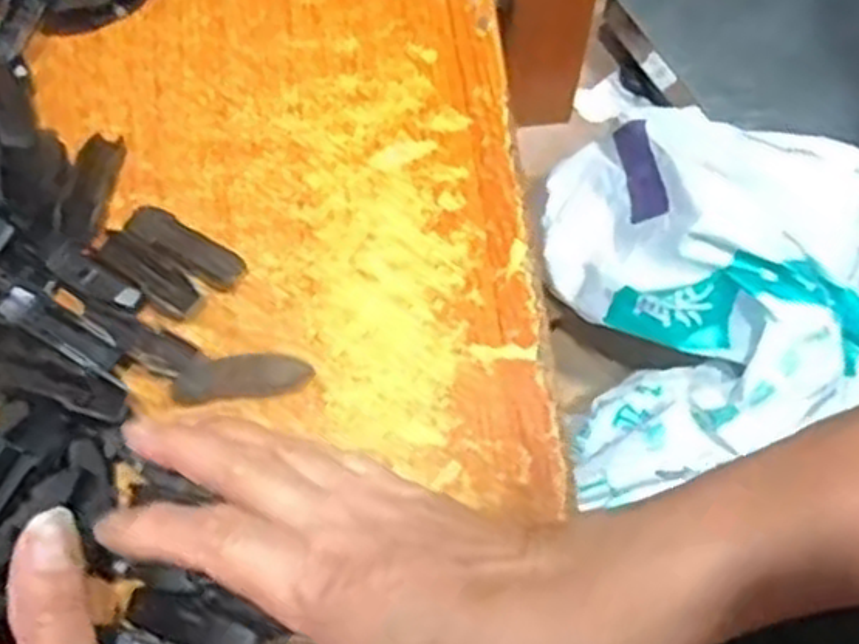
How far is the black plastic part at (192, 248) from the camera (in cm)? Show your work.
Endpoints: (132, 215), (240, 281)
Real span: about 5.2 cm
Apparent span = sqrt((240 - 132)^2 + (281 - 215)^2) = 127 px
Focal length: about 1000 px
Distance = focal length * real span / apparent span = 1000 * 5.2 / 127 = 40.9 cm
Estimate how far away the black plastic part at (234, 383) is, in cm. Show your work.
Endpoints: (170, 387), (315, 373)
Real span: about 5.6 cm
Apparent span = sqrt((315 - 170)^2 + (387 - 373)^2) = 146 px
Distance = focal length * real span / apparent span = 1000 * 5.6 / 146 = 38.4 cm
